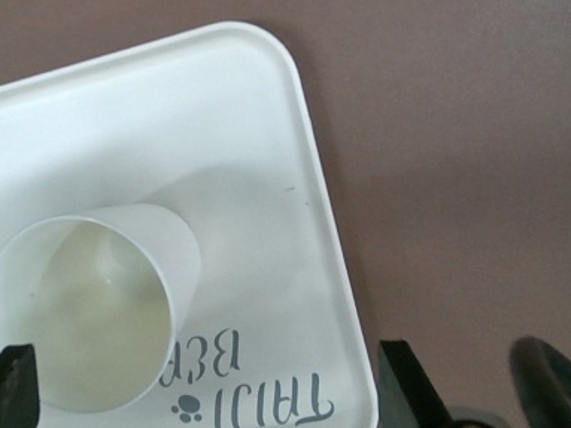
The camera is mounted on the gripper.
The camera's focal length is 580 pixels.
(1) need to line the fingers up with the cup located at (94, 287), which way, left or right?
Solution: Left.
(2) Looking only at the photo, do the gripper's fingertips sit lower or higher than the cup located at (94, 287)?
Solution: Lower.
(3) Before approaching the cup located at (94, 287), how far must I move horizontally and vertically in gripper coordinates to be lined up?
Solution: 61 mm to the left, 24 mm down.
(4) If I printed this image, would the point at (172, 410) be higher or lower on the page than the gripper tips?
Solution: Lower.
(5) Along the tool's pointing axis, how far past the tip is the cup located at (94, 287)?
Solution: 112 mm.
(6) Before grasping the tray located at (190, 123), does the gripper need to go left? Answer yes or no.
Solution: Yes.
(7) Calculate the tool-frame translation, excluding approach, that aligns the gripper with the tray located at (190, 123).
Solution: 15 mm to the left, 55 mm up.
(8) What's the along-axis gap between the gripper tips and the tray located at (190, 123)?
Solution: 124 mm.
